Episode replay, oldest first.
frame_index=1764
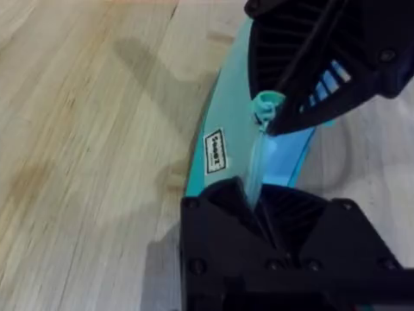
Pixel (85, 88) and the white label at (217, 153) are 152 millimetres apart.
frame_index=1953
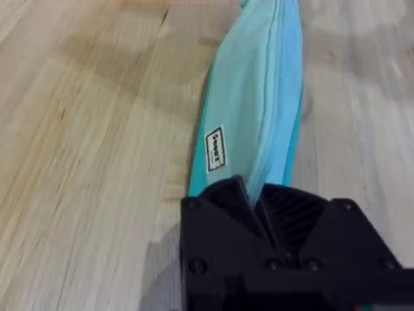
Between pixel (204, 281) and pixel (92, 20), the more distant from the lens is pixel (92, 20).
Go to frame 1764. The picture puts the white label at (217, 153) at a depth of 211 millimetres.
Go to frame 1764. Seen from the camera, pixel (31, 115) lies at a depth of 255 millimetres.
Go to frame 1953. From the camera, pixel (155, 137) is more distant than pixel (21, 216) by 63 millimetres.
